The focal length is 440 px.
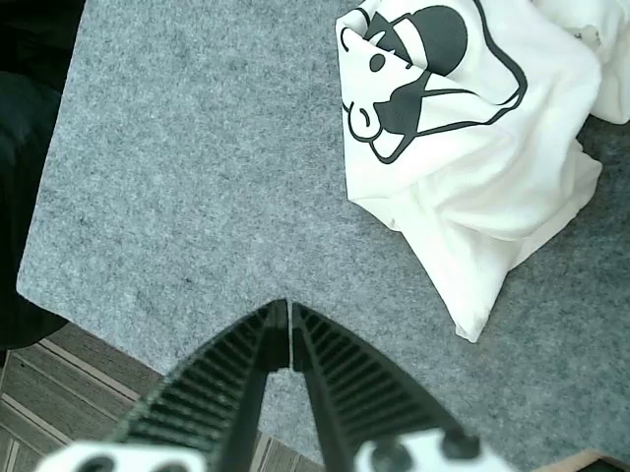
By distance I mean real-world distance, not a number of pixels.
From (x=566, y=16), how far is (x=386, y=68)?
0.293ft

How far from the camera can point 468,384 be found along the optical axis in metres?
0.27

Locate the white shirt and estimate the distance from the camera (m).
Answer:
(463, 147), 0.217 m

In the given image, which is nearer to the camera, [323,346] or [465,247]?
[323,346]

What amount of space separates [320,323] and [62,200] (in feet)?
1.07

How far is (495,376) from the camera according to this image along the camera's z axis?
10.36 inches

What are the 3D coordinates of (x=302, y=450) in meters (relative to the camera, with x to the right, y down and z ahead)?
(-0.007, 0.147, 0.306)

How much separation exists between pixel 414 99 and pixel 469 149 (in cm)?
3.6

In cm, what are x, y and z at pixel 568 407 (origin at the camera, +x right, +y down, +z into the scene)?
(14.3, 9.6, 24.9)

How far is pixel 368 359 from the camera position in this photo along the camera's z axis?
4.25 inches

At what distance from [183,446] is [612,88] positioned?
0.818ft

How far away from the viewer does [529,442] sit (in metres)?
0.26

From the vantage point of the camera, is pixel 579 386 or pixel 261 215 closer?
pixel 579 386

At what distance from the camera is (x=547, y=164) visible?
0.20 m

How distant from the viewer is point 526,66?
0.21 m

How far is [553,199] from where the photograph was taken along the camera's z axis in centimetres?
20.7

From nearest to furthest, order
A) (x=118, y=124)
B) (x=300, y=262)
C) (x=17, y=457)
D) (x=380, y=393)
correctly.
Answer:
(x=380, y=393)
(x=300, y=262)
(x=118, y=124)
(x=17, y=457)

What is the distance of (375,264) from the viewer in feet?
0.93
